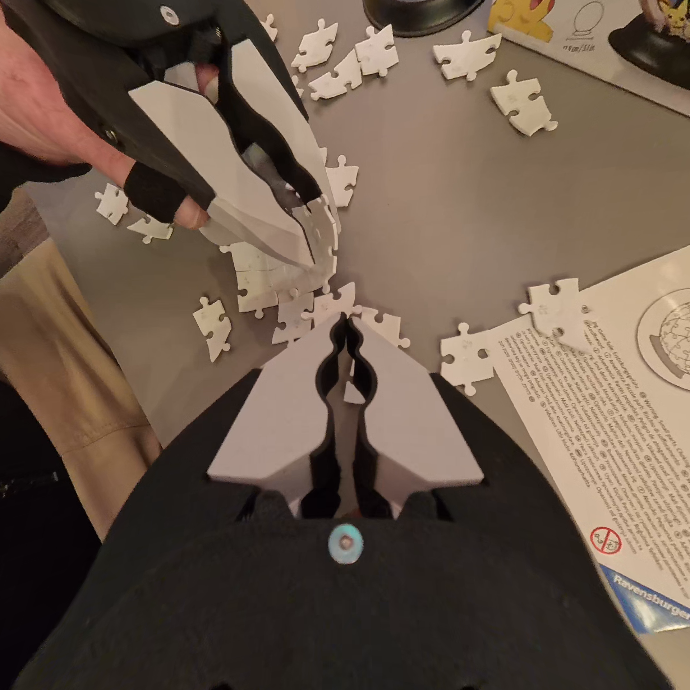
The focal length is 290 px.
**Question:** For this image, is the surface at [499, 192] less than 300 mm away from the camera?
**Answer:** yes

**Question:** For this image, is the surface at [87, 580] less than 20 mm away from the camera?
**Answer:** no

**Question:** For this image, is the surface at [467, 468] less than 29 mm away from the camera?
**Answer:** no

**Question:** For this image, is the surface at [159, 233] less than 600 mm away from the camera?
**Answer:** yes

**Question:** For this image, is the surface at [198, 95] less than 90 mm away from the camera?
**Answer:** no

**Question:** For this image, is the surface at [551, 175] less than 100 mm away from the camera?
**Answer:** no

